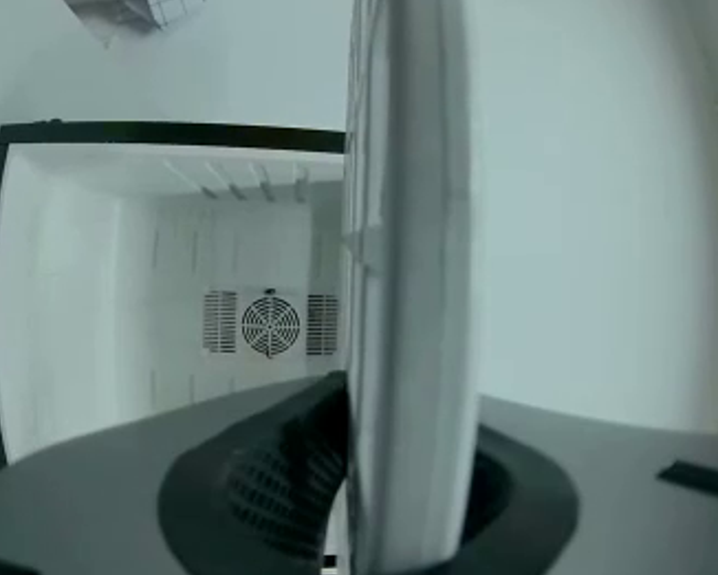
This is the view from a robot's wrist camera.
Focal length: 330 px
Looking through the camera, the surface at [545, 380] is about 98.1 cm away.
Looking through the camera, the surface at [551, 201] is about 91.4 cm away.
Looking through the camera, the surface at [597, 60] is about 88.7 cm away.
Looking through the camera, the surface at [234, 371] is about 48.1 cm away.
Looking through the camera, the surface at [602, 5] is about 86.5 cm away.
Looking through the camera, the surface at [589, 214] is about 94.3 cm away.
